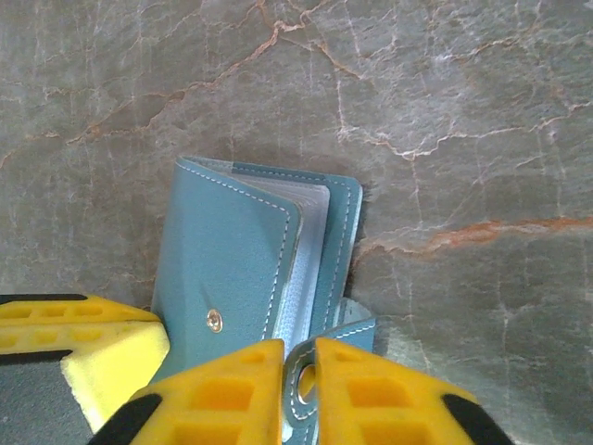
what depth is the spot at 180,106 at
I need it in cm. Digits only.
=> 17.0
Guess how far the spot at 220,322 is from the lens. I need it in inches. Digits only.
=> 5.0
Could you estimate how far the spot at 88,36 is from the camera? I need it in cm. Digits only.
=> 20.5
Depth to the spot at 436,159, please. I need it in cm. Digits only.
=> 11.5
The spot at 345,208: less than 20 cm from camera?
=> yes
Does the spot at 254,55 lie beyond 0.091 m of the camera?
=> yes
